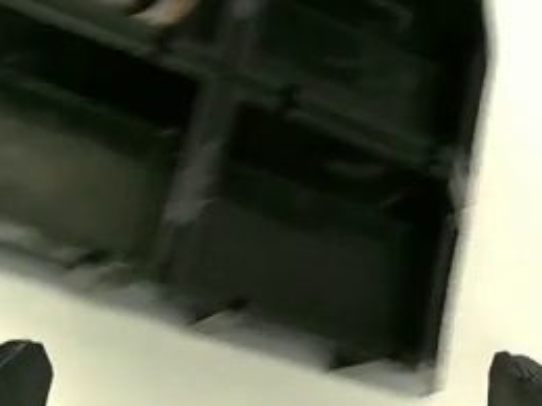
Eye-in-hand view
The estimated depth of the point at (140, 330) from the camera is 45.3 cm.
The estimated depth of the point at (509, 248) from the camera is 55.2 cm.
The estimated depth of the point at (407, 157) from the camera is 45.2 cm.
